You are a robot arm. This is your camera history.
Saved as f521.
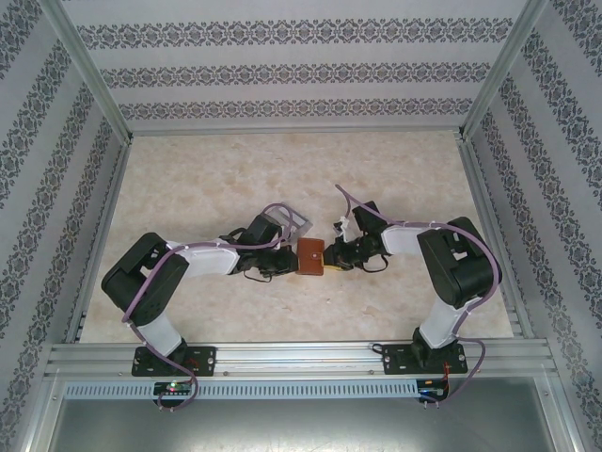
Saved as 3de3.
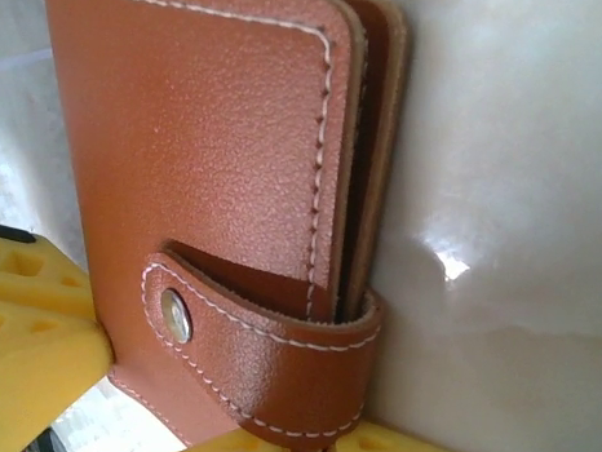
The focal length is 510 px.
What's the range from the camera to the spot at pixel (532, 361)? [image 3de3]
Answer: 2.4 inches
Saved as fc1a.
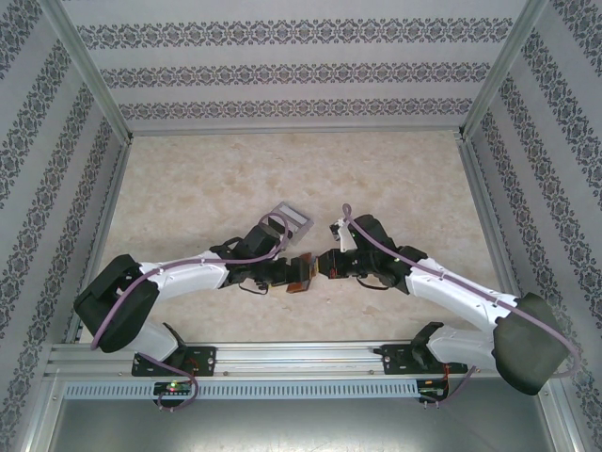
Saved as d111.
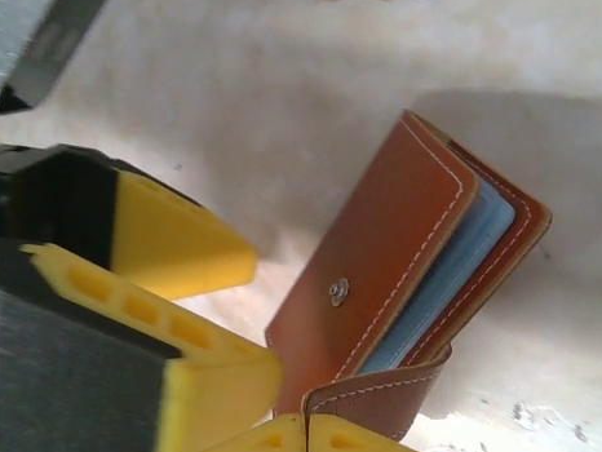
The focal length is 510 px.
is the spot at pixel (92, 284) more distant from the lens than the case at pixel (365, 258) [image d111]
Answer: No
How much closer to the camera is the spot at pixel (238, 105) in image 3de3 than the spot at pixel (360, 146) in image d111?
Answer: 5.1 inches
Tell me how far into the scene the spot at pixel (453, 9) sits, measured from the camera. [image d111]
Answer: 7.1 inches
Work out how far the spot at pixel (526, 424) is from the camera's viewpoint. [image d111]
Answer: 6.1 inches
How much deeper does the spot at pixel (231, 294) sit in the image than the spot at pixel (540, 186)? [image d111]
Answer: 3.2 inches
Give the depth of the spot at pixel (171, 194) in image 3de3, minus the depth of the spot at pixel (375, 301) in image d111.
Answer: -2.2 inches
